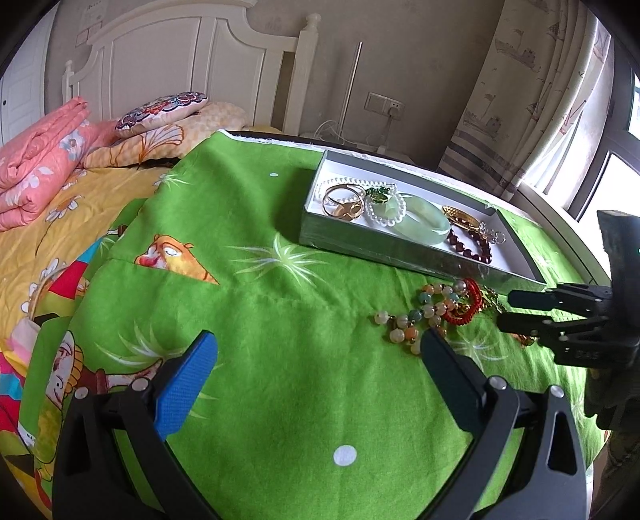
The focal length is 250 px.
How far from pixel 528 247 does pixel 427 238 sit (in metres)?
0.296

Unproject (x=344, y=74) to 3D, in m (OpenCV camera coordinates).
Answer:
(0.105, -0.792, 0.808)

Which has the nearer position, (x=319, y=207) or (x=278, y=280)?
(x=278, y=280)

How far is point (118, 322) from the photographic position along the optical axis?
0.118m

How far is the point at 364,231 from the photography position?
18.6 centimetres

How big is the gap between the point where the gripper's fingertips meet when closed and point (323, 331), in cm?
2.1

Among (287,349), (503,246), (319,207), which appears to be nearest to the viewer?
(287,349)

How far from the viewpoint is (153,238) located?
0.168 m

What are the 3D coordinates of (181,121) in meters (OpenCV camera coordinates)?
(-0.461, -0.475, 0.628)

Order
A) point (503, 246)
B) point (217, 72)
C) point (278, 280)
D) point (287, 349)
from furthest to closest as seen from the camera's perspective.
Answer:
point (217, 72)
point (503, 246)
point (278, 280)
point (287, 349)

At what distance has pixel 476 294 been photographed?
0.182 m

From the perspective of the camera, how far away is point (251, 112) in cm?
89.7

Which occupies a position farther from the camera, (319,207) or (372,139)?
(372,139)

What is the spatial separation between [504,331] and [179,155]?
0.803m

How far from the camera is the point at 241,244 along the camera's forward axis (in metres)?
0.190

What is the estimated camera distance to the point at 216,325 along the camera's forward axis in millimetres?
137

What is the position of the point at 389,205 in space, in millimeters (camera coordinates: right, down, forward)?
(74, -61, 250)

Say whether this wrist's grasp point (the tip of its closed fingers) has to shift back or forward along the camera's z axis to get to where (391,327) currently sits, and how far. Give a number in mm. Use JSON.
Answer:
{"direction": "forward", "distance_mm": 32}

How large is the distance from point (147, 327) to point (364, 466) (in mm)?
149

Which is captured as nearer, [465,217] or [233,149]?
[465,217]

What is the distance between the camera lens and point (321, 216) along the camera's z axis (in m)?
0.183

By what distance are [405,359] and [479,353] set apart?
7.3cm

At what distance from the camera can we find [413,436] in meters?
0.109

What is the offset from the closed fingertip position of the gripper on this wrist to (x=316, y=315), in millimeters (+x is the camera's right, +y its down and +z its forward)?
(-1, -1, 27)

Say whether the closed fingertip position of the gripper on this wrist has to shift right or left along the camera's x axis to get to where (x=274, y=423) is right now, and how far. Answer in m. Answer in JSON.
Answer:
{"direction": "left", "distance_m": 0.022}

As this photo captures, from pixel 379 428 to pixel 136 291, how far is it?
0.177m

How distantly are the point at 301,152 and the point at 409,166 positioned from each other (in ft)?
0.729
